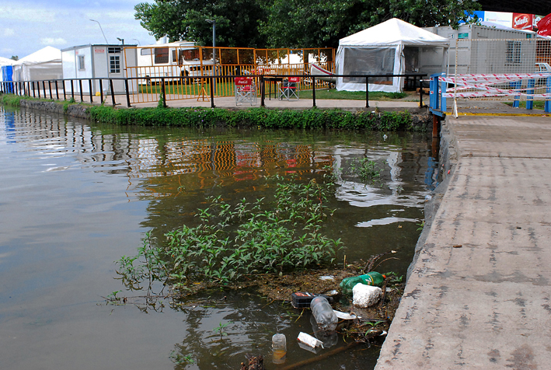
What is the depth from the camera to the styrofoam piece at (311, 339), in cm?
310.5
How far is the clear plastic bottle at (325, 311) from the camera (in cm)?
329.7
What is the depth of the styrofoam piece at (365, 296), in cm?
352.7
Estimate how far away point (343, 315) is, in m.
3.387
